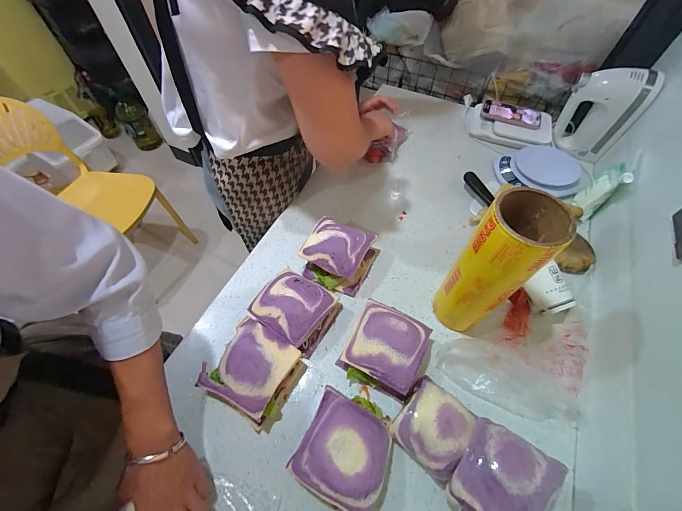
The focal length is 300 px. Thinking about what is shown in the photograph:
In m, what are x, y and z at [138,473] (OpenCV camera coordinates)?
(-0.229, 0.247, 0.342)

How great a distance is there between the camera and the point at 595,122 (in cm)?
68.8

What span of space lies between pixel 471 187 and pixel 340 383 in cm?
50.8

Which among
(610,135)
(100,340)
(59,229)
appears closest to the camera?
(59,229)

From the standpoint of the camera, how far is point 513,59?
864mm

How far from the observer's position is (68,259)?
26.1cm

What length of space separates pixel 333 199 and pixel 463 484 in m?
0.54

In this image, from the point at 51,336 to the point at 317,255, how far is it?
377mm

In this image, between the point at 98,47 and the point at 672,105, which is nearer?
the point at 672,105

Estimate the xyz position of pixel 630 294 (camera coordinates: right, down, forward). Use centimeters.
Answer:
(45.0, 6.0, 46.8)

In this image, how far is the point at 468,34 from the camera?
0.97m

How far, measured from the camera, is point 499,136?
0.78 metres

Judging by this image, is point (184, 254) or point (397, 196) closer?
point (397, 196)

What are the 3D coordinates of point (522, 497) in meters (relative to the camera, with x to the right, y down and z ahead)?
(0.199, 0.266, 0.330)

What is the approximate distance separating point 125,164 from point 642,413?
90.70 inches

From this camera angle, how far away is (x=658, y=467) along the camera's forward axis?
331 millimetres

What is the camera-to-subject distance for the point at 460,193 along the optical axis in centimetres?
70.2

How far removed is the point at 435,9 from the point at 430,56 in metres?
0.16

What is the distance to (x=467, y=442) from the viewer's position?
1.278ft

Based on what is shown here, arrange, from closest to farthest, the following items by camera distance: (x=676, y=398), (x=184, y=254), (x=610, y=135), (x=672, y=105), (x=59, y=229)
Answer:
(x=59, y=229), (x=676, y=398), (x=672, y=105), (x=610, y=135), (x=184, y=254)

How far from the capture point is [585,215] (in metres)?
0.65

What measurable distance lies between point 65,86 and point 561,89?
2.64 meters
